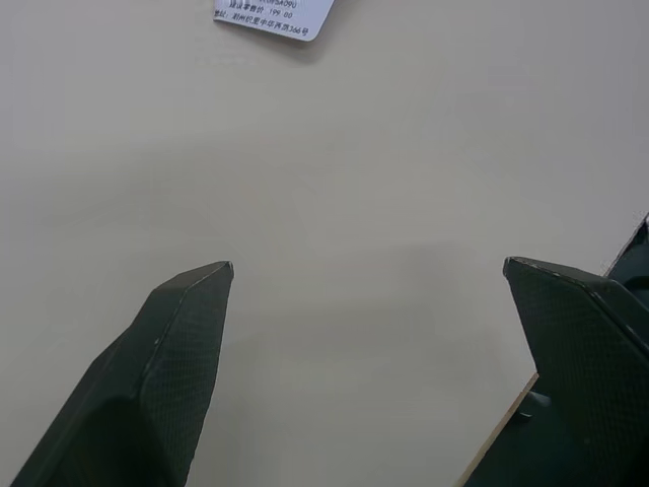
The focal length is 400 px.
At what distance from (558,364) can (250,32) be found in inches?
6.88

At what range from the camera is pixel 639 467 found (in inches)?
2.32

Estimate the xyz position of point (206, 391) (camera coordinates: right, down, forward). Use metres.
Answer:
(-0.024, 0.029, 0.080)

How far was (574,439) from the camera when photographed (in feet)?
0.236

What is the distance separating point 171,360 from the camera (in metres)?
0.065

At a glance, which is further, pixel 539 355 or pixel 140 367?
pixel 539 355

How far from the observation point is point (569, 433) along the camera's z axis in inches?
2.97

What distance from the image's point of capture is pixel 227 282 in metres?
0.099

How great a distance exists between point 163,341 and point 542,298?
0.075m

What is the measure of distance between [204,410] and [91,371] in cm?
2.6

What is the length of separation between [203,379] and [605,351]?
7.2 centimetres

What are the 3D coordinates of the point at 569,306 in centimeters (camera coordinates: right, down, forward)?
(4.6, 1.2, 7.4)

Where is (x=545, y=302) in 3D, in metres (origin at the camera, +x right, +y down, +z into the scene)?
(0.046, 0.012, 0.083)

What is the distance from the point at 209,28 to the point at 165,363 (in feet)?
0.556

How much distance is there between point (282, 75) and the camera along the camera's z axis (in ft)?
0.550

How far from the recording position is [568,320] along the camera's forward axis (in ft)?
0.244

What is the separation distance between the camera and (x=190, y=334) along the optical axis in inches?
2.84

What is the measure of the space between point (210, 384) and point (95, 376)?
28mm

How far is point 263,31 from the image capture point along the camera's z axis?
17.8 cm
